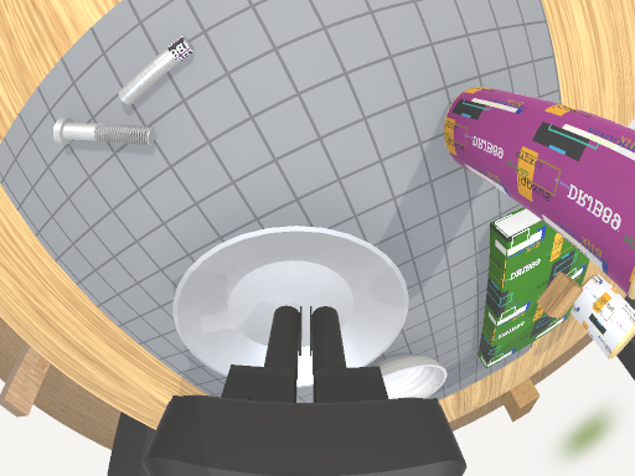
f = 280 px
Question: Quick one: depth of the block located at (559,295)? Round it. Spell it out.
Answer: eight inches

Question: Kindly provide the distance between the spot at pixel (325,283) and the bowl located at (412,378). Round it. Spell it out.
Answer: seven inches

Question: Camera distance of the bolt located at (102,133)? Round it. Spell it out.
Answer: four inches

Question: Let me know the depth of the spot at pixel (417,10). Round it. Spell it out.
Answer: four inches

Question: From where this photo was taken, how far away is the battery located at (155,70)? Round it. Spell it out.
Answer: four inches

